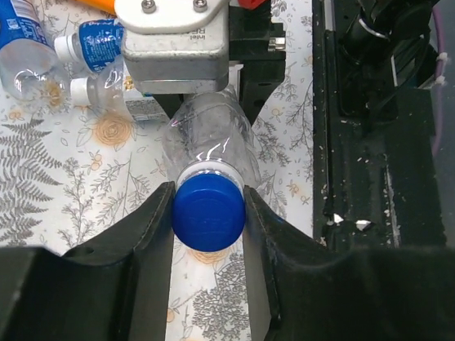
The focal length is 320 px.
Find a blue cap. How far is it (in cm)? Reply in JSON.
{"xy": [208, 216], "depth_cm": 12.6}
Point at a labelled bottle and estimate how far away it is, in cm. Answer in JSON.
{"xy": [110, 91], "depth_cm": 33.0}
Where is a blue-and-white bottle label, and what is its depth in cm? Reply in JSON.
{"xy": [11, 19], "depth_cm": 35.7}
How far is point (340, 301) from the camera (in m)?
0.043
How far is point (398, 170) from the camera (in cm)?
36.2
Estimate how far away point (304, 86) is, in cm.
40.1
